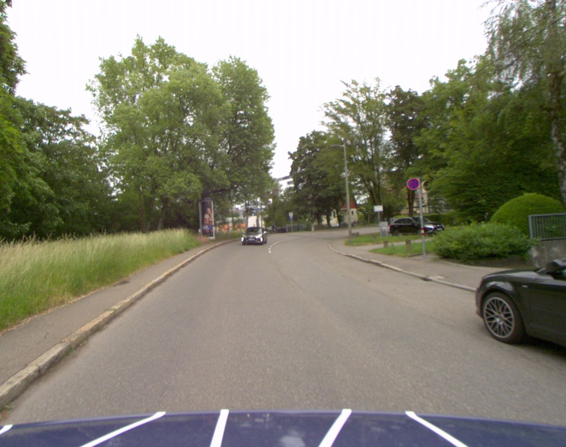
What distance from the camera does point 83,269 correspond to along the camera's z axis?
8.51 m

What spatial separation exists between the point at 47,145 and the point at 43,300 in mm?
21424

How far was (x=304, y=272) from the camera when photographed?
12.2m

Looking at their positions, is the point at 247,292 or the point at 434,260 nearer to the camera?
the point at 247,292

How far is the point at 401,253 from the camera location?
16.0m

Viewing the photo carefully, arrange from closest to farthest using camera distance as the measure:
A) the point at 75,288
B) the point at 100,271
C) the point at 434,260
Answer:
the point at 75,288 < the point at 100,271 < the point at 434,260

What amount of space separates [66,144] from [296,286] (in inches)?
891

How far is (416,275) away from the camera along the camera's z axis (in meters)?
11.2

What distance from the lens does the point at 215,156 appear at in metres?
30.7

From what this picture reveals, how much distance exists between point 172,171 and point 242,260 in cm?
1537

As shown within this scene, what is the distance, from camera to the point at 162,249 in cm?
1664

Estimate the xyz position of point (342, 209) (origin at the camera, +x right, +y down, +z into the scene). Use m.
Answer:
(11.51, -2.85, 78.36)

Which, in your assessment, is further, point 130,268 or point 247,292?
point 130,268

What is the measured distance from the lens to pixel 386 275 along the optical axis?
1150 centimetres

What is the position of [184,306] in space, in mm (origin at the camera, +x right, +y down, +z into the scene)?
(-2142, 1773, 7430)

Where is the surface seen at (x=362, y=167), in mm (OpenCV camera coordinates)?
(7382, -5524, 37482)

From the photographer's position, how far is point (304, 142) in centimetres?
6319

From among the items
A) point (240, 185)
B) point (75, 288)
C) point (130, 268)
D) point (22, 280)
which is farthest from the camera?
point (240, 185)

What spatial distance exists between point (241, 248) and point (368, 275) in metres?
13.9

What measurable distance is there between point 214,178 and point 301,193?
34.5m

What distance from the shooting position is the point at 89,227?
34.5 metres

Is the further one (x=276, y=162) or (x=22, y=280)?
(x=276, y=162)

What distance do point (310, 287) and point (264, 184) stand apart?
94.0 feet
